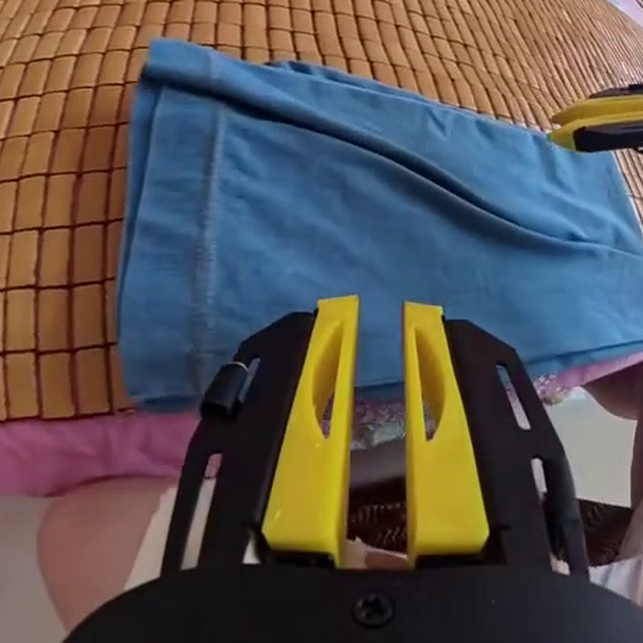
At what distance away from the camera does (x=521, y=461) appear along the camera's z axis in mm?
69

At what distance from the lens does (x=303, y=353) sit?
0.100 metres

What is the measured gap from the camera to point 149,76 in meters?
0.224

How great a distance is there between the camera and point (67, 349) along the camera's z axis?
0.771 feet

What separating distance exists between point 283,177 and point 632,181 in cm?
52.6

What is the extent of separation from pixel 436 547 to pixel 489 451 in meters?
0.023

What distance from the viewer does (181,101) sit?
9.22 inches

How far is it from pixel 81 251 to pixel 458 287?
0.278 metres

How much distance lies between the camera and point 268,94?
25.0 centimetres

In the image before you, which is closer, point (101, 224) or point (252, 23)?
point (101, 224)

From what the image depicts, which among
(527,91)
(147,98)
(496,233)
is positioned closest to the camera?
(147,98)

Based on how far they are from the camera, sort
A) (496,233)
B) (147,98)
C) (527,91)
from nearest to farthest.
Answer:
1. (147,98)
2. (496,233)
3. (527,91)

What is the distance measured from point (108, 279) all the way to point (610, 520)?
22.64 inches

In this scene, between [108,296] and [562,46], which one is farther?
[562,46]

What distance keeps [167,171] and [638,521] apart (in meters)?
0.541

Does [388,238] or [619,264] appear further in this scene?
[619,264]

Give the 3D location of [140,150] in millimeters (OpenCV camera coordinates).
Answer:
(-119, -106, 228)

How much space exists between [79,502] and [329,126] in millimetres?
322

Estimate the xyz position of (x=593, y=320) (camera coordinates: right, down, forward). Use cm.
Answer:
(27.1, 0.1, 33.5)

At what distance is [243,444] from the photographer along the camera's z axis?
8.0cm

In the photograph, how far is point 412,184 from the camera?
0.935ft

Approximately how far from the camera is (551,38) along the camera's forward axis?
1.584 ft

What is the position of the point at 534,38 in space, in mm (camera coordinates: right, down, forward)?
(323, -454, 465)
